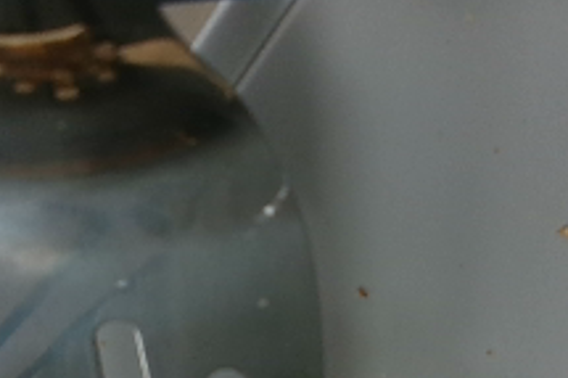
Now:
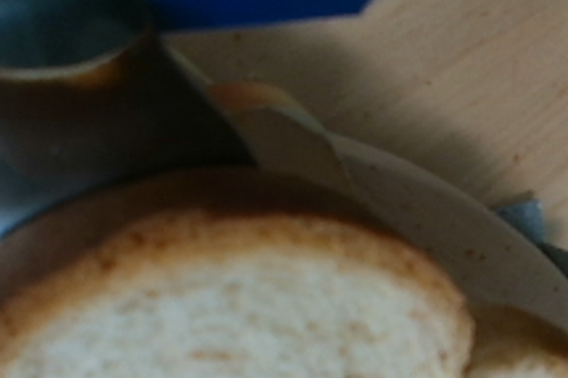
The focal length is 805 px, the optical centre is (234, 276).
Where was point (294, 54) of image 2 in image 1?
out of view
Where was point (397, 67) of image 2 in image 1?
out of view
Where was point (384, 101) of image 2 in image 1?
out of view
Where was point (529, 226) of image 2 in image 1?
out of view
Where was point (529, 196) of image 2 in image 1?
out of view
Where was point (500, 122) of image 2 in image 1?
out of view
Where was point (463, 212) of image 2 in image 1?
out of view
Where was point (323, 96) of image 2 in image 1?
out of view
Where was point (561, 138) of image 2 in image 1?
out of view
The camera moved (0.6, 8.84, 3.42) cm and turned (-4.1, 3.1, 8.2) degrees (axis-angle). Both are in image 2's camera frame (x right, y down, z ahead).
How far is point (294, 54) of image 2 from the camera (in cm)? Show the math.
Match in image 1: out of view, so can't triangulate
Depth by eye ≈ 12.3 cm
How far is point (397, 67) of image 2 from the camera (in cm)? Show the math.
Match in image 1: out of view, so can't triangulate
Depth by eye ≈ 12.8 cm
